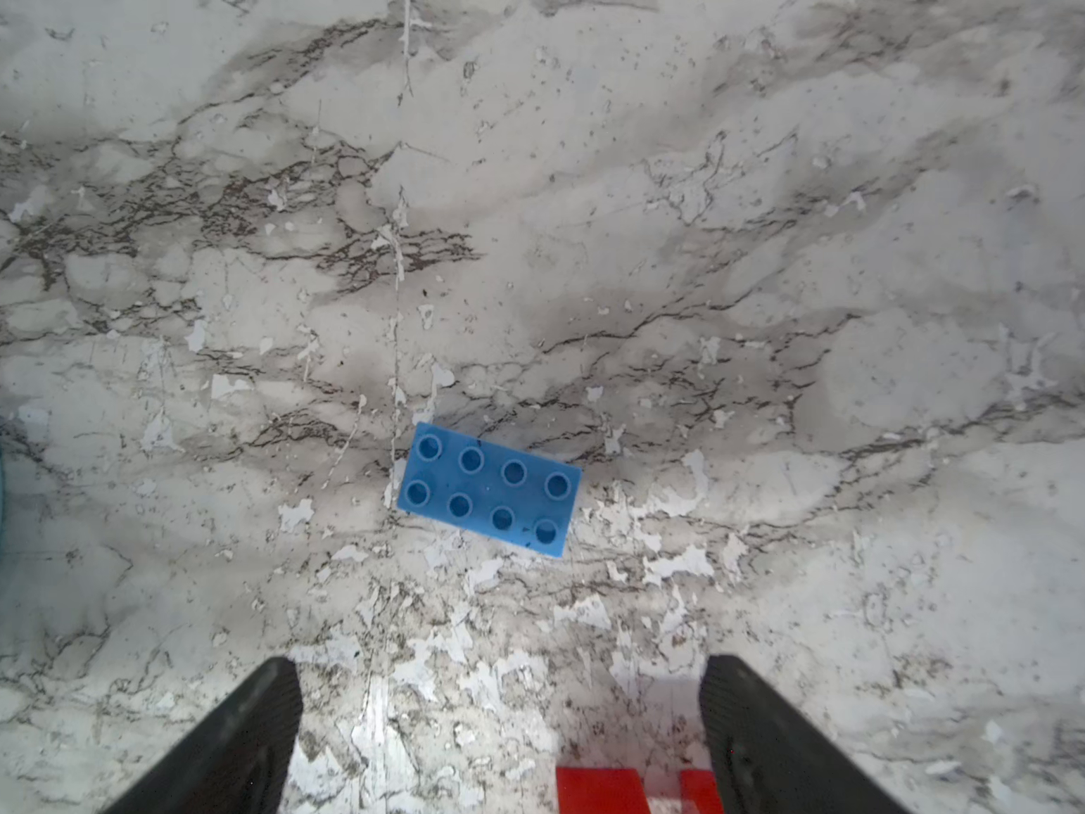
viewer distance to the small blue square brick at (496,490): 6.9 in.
